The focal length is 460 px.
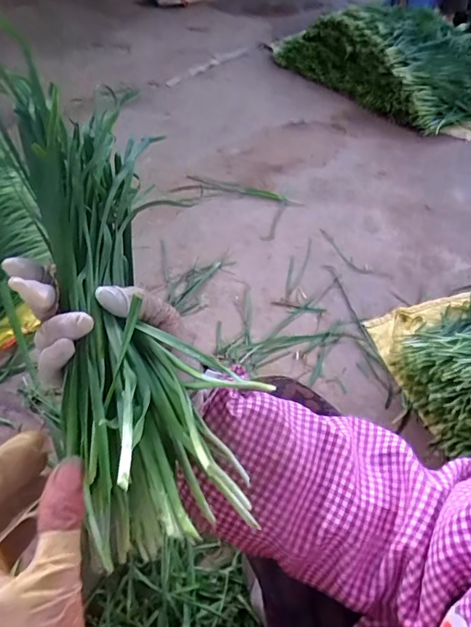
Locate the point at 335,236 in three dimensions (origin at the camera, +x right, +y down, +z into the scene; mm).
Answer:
(251, -195, 1161)

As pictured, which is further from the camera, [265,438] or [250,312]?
[250,312]

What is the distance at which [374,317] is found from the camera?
3.325ft

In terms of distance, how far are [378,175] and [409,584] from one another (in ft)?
4.06

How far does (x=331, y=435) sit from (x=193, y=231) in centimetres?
82.4

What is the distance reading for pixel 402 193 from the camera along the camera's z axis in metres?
1.31

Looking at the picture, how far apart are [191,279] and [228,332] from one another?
159 millimetres

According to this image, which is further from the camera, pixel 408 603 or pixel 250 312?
pixel 250 312

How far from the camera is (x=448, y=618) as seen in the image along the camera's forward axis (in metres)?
0.29

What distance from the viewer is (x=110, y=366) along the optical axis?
276 millimetres

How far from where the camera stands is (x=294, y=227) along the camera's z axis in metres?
1.16

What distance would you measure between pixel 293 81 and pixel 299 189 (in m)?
0.71

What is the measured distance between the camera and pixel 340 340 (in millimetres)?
962

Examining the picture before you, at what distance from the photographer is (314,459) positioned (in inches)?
13.67

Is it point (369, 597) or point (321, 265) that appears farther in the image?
point (321, 265)

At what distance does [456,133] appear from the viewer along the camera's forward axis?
5.475ft

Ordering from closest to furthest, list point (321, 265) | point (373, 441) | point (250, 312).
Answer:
point (373, 441)
point (250, 312)
point (321, 265)

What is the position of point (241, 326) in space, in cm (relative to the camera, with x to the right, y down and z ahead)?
(1.2, 2.8, 96.8)

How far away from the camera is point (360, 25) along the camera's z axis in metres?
1.51

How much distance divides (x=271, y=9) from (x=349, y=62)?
991 mm

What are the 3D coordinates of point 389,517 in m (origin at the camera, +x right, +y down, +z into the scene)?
(0.110, 0.146, 0.338)

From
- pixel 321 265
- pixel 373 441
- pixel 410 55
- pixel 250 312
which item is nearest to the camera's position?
pixel 373 441

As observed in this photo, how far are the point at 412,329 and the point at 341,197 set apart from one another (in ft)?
1.54
